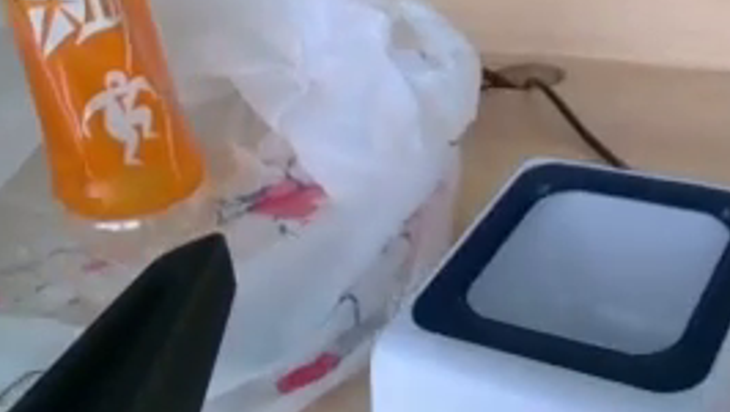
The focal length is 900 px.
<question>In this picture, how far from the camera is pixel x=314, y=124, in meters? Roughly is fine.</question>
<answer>0.49 m</answer>
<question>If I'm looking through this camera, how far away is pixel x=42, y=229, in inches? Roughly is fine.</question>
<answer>19 in</answer>
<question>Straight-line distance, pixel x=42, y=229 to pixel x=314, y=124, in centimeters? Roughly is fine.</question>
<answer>14 cm</answer>
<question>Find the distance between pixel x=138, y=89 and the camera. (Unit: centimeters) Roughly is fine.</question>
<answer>43 cm</answer>
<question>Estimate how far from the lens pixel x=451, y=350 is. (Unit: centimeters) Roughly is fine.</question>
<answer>25 cm</answer>
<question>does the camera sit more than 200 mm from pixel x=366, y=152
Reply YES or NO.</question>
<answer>YES</answer>
